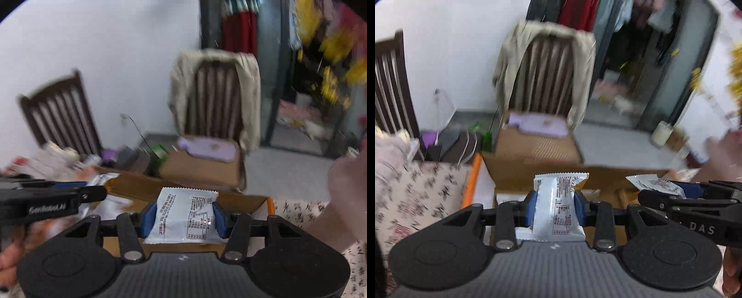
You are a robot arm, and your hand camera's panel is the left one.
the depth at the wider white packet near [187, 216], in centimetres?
12.0 centimetres.
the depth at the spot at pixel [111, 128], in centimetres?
115.2 centimetres.
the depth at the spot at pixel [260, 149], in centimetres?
167.7 centimetres.
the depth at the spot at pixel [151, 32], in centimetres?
107.6 centimetres.
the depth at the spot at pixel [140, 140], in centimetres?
163.1 centimetres.
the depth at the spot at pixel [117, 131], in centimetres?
122.9 centimetres.
